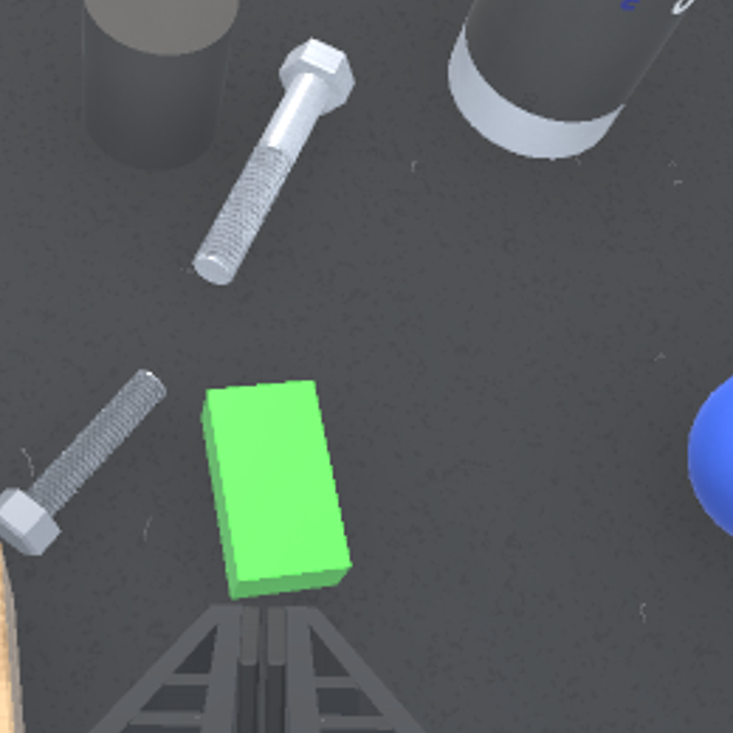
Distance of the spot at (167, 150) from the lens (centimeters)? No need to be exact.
27
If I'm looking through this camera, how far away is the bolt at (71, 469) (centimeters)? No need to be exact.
23
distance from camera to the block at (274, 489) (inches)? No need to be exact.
9
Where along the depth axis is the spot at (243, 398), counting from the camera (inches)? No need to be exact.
9
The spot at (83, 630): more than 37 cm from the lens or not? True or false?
False.
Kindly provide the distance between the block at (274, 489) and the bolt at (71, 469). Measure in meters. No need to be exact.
0.04
